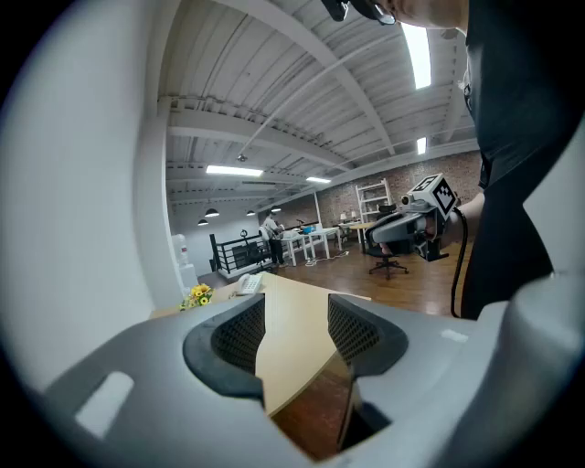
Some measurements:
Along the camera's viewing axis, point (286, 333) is 48.1 centimetres out.
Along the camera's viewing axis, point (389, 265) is 218.0 centimetres out.
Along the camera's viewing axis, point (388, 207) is 234.4 centimetres out.
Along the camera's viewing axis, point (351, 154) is 381.5 centimetres out.
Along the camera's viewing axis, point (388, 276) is 198.1 centimetres out.
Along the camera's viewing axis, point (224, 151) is 251.9 centimetres out.
